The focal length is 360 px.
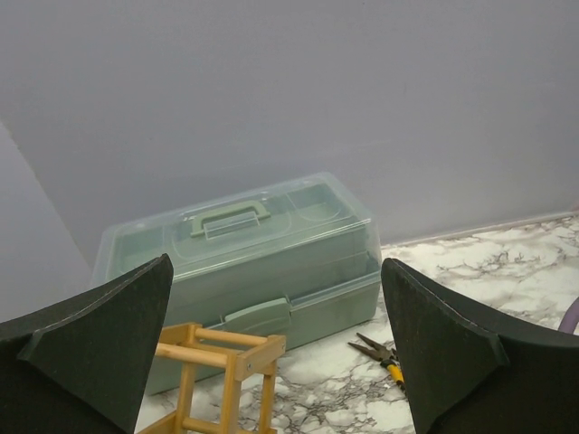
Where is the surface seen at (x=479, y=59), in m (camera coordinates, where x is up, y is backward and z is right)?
(0.282, -0.610, 0.326)

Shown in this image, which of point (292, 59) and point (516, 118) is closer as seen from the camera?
point (292, 59)

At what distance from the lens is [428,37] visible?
22.89 inches

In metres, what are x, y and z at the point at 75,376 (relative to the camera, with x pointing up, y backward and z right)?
(-0.037, -0.083, -0.051)

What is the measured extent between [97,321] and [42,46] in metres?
0.602

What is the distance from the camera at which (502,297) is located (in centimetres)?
62.2

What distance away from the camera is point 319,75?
23.30 inches

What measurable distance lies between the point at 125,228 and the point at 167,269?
1.564 feet

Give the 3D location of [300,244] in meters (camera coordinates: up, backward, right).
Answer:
(-0.032, -0.490, 0.011)

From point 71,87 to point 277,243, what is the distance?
0.410 m

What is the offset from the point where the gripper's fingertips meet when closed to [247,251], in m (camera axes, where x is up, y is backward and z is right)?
(-0.022, -0.333, -0.054)

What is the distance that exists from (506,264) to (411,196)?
0.224m

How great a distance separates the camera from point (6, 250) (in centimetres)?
50.3

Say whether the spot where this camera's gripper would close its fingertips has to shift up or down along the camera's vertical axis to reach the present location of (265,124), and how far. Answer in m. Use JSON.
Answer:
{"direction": "up", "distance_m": 0.189}

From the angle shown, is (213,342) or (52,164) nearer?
(213,342)

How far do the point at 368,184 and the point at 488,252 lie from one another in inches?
11.27

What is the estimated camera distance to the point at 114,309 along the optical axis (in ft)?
0.331

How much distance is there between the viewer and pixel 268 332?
0.518 meters

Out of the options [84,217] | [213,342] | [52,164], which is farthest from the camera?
[84,217]

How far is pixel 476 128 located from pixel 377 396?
518mm

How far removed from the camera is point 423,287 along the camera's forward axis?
107mm

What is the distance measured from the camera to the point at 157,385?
0.534 metres

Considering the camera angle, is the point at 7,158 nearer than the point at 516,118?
Yes

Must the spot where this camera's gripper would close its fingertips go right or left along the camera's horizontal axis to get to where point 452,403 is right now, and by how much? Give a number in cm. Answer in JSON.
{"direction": "right", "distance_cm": 4.6}

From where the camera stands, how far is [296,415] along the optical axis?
49.5cm

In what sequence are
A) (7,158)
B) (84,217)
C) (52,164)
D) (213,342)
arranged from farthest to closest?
(84,217)
(52,164)
(7,158)
(213,342)

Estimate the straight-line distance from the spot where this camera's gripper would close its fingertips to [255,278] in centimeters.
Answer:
34.7
